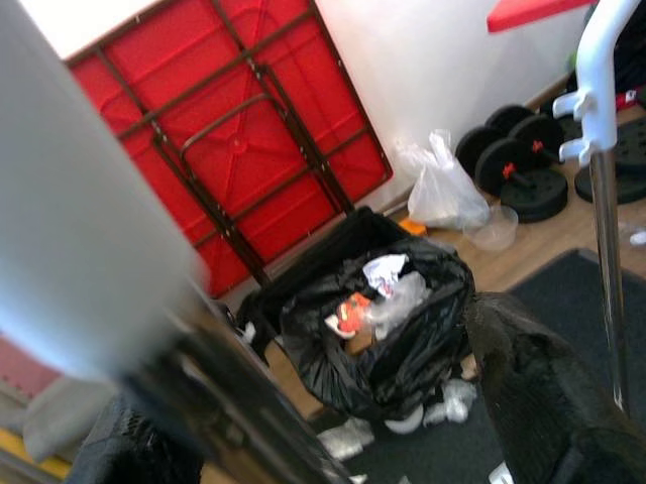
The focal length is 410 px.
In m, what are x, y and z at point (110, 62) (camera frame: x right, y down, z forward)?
(-0.591, -0.485, 1.085)

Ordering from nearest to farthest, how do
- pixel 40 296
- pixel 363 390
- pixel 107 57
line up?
1. pixel 40 296
2. pixel 363 390
3. pixel 107 57

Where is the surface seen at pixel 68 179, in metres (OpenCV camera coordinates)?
(-0.054, -0.013, 0.082)

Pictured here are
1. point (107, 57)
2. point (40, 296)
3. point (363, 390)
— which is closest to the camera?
point (40, 296)

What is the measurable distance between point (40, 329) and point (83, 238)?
0.021 m

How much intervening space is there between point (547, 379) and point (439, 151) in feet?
4.655

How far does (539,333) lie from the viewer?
75 mm

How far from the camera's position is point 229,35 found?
45.97 inches

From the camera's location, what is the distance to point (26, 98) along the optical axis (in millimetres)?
79

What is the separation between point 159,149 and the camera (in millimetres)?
1168

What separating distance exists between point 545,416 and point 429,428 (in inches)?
39.17

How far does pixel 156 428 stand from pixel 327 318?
1.073 meters

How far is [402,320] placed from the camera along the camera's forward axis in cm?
100.8

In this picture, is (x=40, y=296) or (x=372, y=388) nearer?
(x=40, y=296)

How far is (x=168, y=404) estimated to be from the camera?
0.078 meters

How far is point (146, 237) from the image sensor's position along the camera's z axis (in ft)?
0.315

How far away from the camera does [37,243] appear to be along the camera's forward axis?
0.258ft

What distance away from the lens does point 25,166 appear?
3.05 inches

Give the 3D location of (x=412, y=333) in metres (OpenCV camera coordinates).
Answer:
(0.200, 0.222, 0.991)

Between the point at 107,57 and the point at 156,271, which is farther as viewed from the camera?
the point at 107,57

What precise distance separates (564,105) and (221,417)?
18.37 inches

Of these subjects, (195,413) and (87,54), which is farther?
(87,54)

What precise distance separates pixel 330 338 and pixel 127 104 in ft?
2.797
